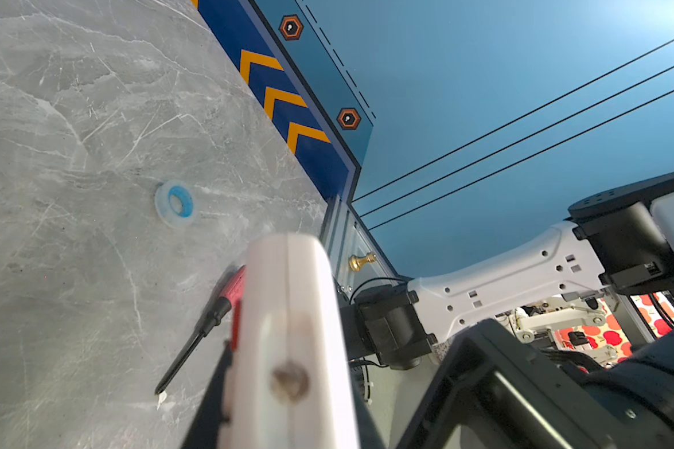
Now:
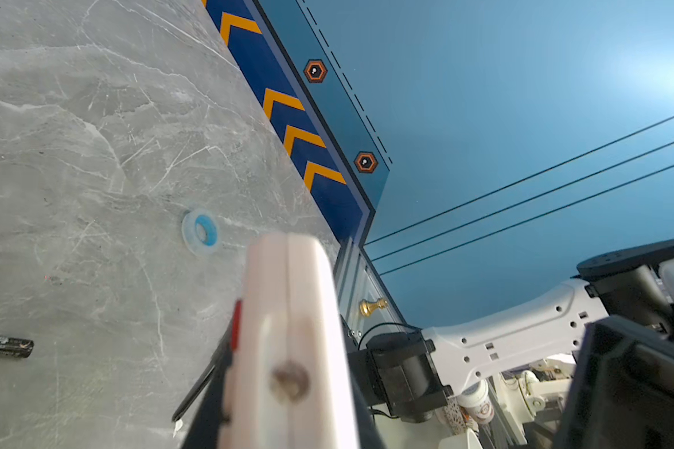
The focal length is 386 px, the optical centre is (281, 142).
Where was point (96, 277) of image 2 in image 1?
[61, 260]
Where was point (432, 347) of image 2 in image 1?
[415, 298]
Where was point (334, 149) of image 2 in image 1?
[316, 108]
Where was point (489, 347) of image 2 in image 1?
[472, 295]
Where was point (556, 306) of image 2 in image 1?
[542, 251]
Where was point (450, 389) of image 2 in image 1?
[433, 337]
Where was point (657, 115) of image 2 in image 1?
[644, 45]
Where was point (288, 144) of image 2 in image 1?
[269, 107]
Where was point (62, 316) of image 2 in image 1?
[25, 303]
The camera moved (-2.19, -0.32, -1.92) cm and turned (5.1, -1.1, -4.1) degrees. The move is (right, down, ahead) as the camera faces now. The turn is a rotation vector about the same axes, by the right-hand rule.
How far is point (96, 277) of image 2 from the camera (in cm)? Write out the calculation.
In image 1: (61, 260)
Lens distortion: small, but non-square pixels can throw off triangulation
Depth: about 32.2 cm
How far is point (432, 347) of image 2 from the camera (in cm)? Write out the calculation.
In image 1: (415, 298)
Lens distortion: small, but non-square pixels can throw off triangulation
Depth: about 45.9 cm
